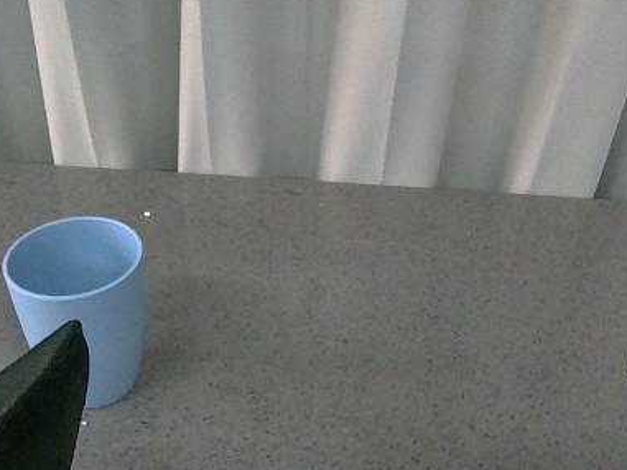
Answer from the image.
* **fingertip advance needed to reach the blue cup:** 27 cm
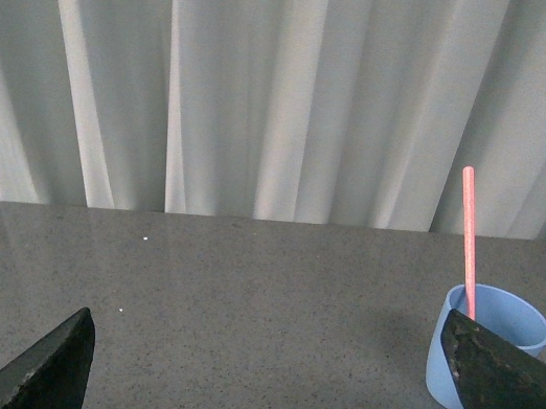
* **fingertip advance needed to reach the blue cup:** 21 cm
